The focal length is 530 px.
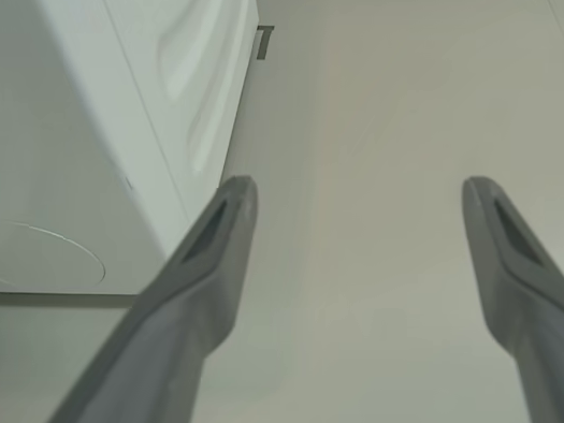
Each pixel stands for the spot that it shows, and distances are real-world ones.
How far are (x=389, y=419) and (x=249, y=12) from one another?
0.536 metres

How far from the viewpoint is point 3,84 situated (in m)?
0.286

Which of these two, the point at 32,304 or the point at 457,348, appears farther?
the point at 32,304

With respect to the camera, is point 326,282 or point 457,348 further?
point 326,282

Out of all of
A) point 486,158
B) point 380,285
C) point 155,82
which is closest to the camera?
point 155,82

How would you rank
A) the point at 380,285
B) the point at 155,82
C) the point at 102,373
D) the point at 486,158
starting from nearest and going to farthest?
1. the point at 102,373
2. the point at 155,82
3. the point at 380,285
4. the point at 486,158

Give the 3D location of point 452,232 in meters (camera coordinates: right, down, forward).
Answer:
(0.165, 0.020, 0.504)

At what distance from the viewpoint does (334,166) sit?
0.577m

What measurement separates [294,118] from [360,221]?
0.574 ft

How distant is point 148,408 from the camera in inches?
2.71

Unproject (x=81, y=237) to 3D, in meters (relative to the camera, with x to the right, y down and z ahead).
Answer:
(-0.144, 0.018, 0.393)

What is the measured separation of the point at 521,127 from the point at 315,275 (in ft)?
1.026

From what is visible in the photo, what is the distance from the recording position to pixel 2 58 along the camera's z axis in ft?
0.897

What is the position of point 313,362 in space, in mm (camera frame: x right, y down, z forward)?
(24, 123, 437)

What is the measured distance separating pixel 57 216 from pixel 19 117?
3.57 inches

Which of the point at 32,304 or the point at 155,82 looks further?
the point at 32,304

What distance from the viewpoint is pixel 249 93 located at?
2.195 feet

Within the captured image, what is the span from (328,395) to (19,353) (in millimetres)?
258

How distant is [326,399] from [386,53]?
47.8cm

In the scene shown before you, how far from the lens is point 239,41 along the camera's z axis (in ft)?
2.083

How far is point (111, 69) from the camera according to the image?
0.309 meters

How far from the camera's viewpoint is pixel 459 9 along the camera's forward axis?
757 millimetres

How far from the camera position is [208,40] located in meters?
0.500
